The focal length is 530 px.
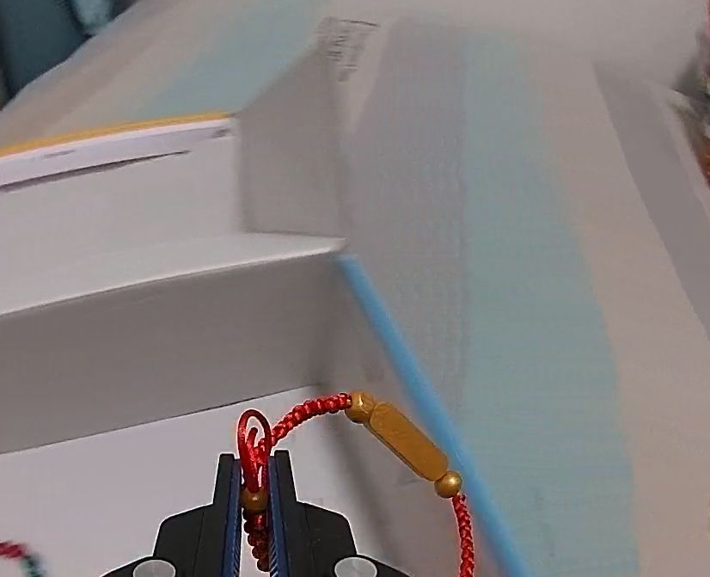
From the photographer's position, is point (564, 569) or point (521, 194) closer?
point (564, 569)

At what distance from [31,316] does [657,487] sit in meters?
0.437

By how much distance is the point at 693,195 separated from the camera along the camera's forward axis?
759 mm

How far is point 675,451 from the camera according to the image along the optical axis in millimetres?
366

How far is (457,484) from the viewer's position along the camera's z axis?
5.11 inches

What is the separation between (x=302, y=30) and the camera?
946 mm

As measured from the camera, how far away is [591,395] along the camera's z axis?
1.309ft

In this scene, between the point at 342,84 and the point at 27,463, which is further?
the point at 342,84

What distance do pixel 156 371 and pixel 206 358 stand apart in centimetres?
3.1

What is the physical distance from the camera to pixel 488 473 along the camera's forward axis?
13.16 inches

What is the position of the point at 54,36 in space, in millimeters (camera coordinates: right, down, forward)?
(-562, -526, 842)

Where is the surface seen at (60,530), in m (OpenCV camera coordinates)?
(-0.171, 0.143, 0.253)

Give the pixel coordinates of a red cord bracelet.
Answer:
(457,540)

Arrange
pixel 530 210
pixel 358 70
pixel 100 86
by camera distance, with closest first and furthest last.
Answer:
pixel 530 210, pixel 100 86, pixel 358 70

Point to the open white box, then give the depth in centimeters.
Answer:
(49, 334), 23.9 centimeters

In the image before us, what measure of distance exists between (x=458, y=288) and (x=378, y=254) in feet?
0.265

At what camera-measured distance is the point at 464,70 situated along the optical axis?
910mm

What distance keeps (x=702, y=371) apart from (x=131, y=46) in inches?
38.90

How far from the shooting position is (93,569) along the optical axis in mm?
242
